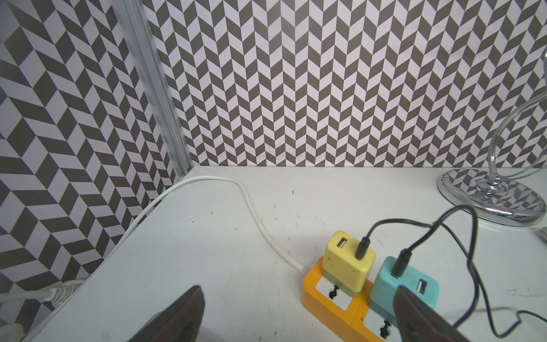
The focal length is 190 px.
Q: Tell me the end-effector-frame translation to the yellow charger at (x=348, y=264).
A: 5.6 cm right, 5.0 cm down, 5.8 cm forward
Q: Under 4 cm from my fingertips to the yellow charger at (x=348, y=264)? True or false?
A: false
